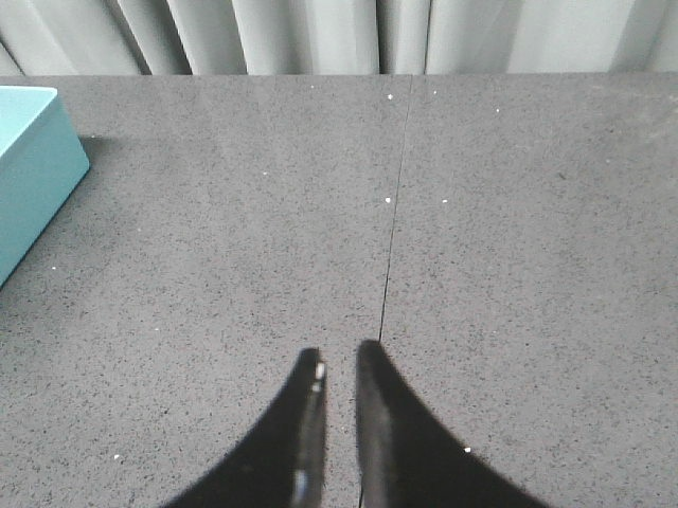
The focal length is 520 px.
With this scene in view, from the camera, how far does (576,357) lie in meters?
0.42

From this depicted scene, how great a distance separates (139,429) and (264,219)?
23.3cm

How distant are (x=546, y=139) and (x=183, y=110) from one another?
0.45m

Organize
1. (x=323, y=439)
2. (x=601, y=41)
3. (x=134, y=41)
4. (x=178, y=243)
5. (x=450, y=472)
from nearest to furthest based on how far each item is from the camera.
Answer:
(x=450, y=472)
(x=323, y=439)
(x=178, y=243)
(x=601, y=41)
(x=134, y=41)

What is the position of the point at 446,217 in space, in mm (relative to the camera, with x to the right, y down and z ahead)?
(112, -25, 528)

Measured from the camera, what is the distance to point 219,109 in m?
0.69

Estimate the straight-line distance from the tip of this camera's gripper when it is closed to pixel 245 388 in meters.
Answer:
0.33

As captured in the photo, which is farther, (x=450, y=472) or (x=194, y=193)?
(x=194, y=193)

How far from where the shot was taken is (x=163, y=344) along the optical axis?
18.27 inches

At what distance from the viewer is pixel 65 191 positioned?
0.59m

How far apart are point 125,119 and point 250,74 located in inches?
6.99

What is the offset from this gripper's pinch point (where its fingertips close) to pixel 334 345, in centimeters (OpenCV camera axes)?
(-0.4, 5.7, 33.1)

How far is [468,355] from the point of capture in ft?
1.41

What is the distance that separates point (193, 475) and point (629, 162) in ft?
1.68

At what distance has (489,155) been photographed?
57.9cm

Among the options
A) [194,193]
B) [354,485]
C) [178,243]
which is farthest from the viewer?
[194,193]

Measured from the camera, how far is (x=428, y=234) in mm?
516

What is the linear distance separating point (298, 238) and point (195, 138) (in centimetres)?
22.3

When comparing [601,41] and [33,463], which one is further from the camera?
[601,41]

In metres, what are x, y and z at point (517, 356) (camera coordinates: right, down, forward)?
(0.147, 0.093, 0.425)

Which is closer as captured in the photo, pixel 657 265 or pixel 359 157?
pixel 657 265

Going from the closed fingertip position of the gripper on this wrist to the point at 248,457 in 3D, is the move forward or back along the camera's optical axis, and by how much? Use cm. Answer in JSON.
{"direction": "back", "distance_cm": 4.5}

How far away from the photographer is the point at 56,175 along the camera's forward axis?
0.57 m

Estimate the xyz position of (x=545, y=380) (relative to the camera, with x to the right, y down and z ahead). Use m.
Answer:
(0.163, 0.108, 0.409)

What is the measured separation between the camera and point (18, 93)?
0.58 m

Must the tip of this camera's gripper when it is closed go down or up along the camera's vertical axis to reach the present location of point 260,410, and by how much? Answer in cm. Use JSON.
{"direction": "down", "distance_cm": 10.2}

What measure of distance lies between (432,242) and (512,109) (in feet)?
0.75
